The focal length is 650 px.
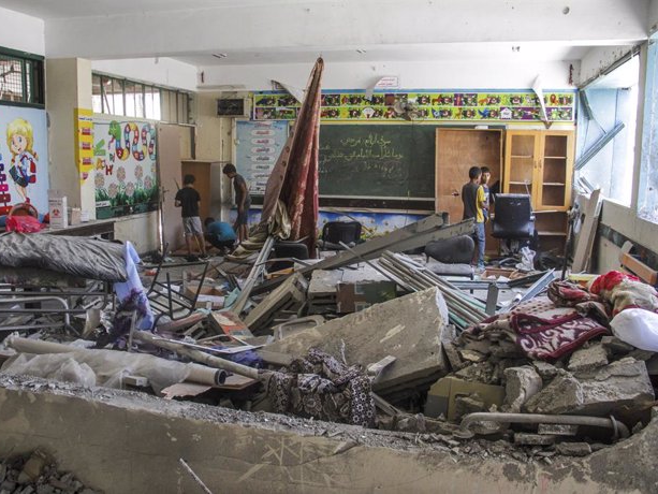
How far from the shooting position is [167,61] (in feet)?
36.0

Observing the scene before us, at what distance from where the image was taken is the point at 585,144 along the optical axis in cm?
1081

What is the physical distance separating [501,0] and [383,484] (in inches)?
229

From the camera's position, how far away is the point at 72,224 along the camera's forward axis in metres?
7.92

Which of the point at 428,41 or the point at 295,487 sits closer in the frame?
the point at 295,487

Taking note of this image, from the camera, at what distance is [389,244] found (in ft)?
20.1

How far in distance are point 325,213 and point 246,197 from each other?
1509 mm

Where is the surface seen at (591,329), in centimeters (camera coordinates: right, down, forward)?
(137, 43, 337)

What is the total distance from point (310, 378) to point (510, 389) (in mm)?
990

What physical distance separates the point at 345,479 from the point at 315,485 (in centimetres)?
13

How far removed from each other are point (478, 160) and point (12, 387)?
9.50 m

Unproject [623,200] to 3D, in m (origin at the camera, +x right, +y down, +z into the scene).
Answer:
(4.26, -0.68, 9.42)

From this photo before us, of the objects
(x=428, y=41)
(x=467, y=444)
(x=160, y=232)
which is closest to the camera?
(x=467, y=444)

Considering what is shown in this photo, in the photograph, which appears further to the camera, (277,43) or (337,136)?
(337,136)

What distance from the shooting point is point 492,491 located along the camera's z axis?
8.23 ft

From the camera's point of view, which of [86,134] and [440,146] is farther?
[440,146]

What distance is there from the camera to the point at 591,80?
965 centimetres

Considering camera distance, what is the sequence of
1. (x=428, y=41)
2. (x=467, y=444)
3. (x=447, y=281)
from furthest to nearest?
(x=428, y=41) > (x=447, y=281) > (x=467, y=444)

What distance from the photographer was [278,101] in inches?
469

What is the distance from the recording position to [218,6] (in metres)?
7.73

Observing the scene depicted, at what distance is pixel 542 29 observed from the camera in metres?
6.89

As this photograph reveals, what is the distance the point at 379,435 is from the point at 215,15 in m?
6.42

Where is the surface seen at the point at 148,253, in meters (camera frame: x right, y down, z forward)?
(-2.99, 0.12, 10.69)
